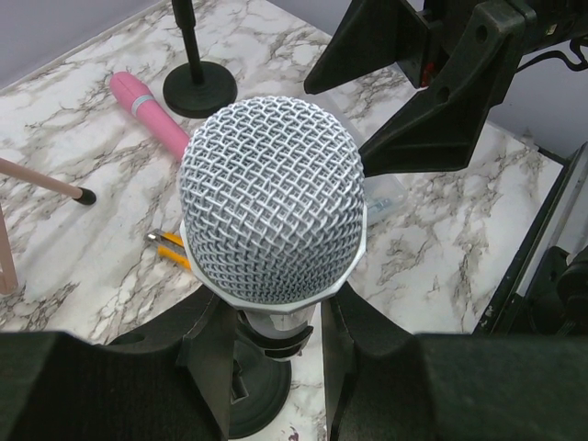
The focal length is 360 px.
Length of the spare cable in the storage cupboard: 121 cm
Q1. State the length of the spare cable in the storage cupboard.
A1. The spare cable is 121 cm long.

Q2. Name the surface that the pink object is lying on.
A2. The marble-patterned tabletop

Q3. distance from camera to the grey-white microphone near (273, 197) in centimetres? A rough figure will do.
A3. 8 cm.

Q4. Measure how far point (31, 110) and point (14, 306) are from each other. (Unit: centimetres) A rough figure will do.
A4. 29 cm.

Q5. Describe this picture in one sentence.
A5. A black gripper is at a silver mesh-headed microphone above a marble-patterned table, with a pink object, something orange and black round bases around it, and another black gripper at the upper right.

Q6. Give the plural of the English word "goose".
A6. Geese

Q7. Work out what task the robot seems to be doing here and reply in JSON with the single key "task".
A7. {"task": "handling a microphone with a gripper"}

